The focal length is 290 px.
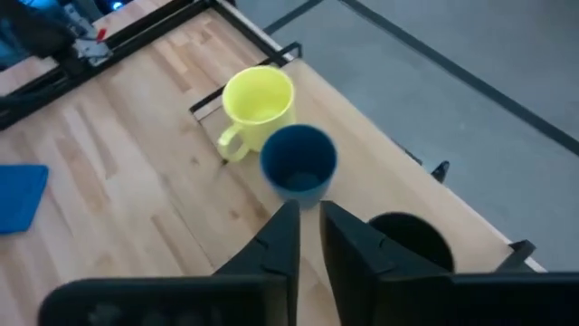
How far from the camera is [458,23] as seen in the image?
71.75 inches

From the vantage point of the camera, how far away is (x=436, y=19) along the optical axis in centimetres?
185.0

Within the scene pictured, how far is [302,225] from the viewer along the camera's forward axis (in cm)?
37.0

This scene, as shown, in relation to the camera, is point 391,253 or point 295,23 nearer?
point 391,253

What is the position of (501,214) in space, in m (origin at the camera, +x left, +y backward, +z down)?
(-0.949, -1.296, 0.227)

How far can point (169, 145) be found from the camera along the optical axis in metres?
0.61

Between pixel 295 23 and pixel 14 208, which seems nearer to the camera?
pixel 14 208

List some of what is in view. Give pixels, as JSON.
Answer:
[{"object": "black cup", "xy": [408, 240]}]

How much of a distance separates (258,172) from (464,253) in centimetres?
27.3

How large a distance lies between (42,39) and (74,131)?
0.628 ft

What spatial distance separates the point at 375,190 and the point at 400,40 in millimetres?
1719

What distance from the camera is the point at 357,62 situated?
68.69 inches

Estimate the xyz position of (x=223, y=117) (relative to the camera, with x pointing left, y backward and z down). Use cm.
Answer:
(9.9, -45.2, -6.9)

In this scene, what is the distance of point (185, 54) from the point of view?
2.374 feet

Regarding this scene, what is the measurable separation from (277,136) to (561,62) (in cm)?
208.7

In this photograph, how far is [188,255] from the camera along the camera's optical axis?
0.52 m

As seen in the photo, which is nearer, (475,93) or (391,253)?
(391,253)

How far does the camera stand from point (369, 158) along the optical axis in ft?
1.32
